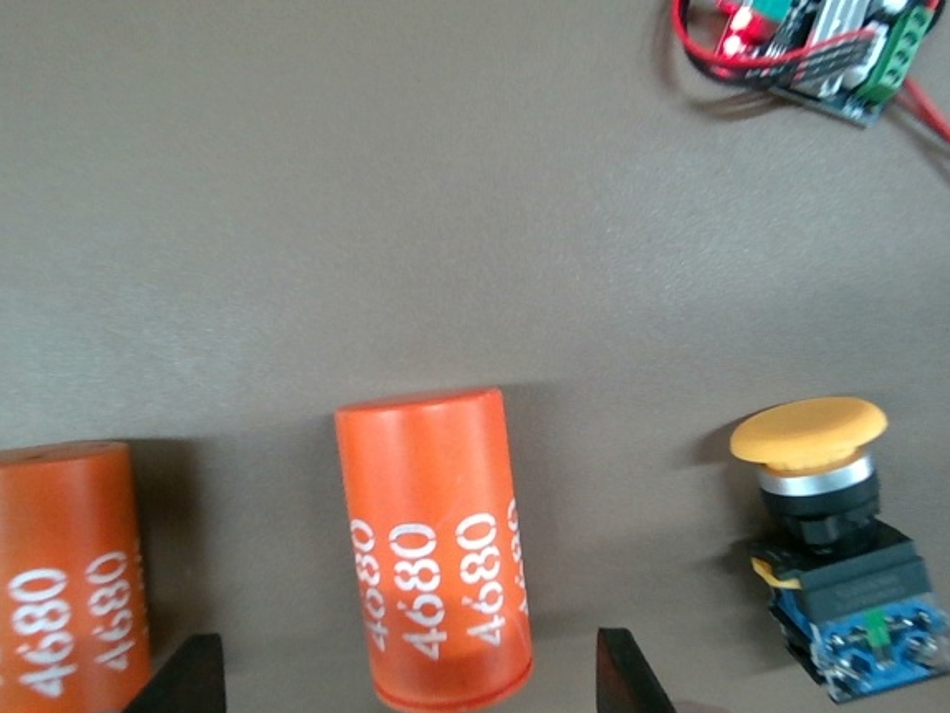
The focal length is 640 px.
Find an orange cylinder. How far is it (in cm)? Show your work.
Position in the image: (424, 455)
Endpoints: (417, 395), (457, 712)
Apparent span = √((457 − 417)² + (712 − 395)²) = 320 px
True span ≈ 8.1 cm
Depth = focal length × true span ÷ apparent span = 640 × 8.1 ÷ 320 = 16.2 cm
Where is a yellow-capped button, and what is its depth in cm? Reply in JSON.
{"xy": [818, 434], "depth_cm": 16.9}
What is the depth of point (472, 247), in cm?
19.5
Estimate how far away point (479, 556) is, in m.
0.17
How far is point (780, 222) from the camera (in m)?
0.19
